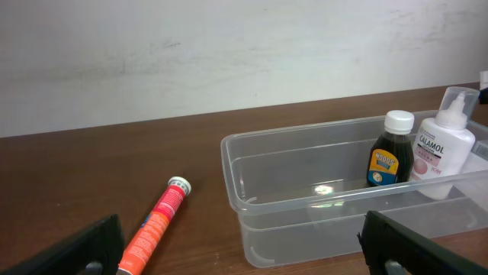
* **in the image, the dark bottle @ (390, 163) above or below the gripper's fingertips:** above
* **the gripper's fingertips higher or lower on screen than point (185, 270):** higher
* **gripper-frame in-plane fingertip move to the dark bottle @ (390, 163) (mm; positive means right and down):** (189, 96)
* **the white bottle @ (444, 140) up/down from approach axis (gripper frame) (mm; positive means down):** 61
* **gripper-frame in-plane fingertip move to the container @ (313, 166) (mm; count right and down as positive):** (97, 120)
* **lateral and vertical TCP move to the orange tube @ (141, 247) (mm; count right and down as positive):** (-111, 149)
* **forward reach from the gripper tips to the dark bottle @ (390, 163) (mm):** 201
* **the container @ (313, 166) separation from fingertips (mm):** 277
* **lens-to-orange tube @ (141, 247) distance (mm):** 264
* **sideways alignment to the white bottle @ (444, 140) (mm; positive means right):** 244
